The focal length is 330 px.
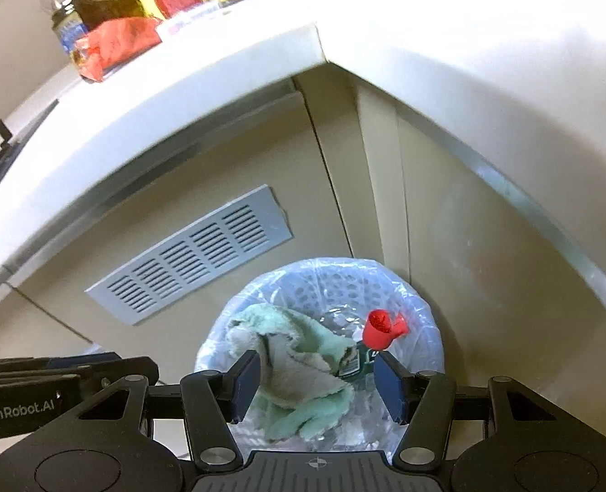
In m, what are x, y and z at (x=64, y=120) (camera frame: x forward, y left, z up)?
(0.322, 0.291, 0.161)

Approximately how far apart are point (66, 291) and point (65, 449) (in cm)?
33.2

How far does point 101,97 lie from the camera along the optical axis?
29.6cm

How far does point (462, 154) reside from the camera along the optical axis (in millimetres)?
181

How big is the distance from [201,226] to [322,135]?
0.146 meters

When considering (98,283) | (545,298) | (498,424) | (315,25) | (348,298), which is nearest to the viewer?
(498,424)

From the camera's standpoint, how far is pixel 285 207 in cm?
35.3

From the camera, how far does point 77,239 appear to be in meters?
0.275

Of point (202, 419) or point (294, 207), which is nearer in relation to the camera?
point (202, 419)

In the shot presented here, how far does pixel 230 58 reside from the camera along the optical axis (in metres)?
0.211

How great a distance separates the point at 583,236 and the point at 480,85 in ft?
0.218

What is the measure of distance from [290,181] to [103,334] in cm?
29.6

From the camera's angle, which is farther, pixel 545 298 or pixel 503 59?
pixel 545 298

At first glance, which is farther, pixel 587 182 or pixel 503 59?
pixel 503 59

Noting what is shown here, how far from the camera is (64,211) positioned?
0.245 metres

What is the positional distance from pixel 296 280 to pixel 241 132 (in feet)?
0.598

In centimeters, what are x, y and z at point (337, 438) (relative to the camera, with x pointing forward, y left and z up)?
(27.7, -3.1, -17.6)

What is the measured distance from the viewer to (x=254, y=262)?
0.389 m

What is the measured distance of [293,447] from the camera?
0.881 ft

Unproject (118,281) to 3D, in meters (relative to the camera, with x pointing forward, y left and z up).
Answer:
(0.327, 0.199, -0.034)

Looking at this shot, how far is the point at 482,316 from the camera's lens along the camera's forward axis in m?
0.245

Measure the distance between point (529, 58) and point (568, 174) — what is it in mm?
75

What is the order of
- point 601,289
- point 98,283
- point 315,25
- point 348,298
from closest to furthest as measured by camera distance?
point 601,289 → point 315,25 → point 98,283 → point 348,298
